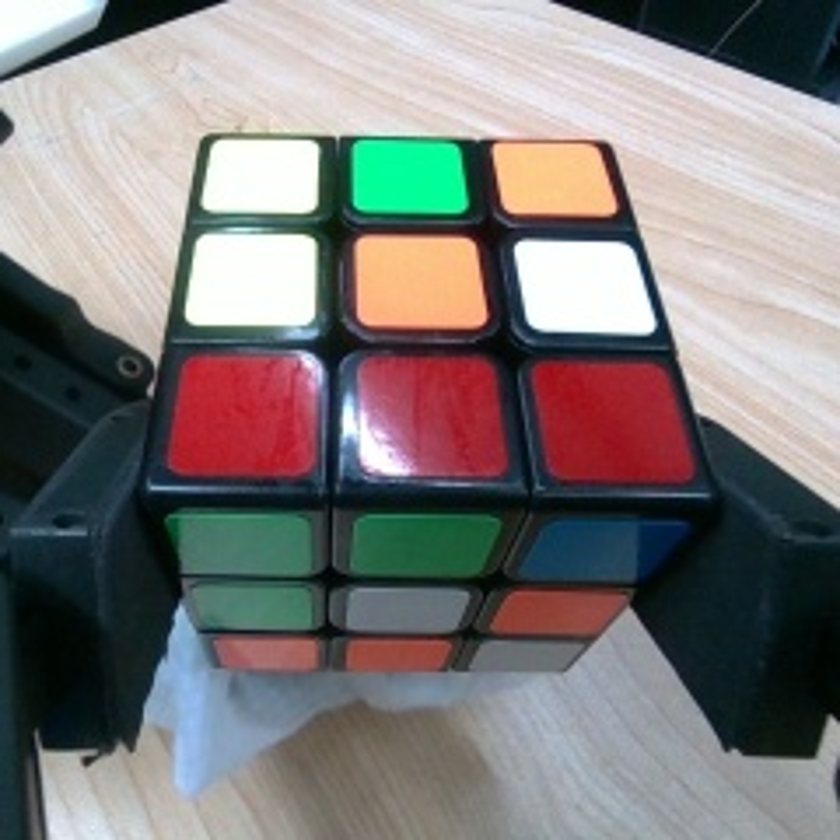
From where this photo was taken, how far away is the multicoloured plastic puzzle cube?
6.6 centimetres
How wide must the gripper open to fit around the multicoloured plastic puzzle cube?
4.9 centimetres
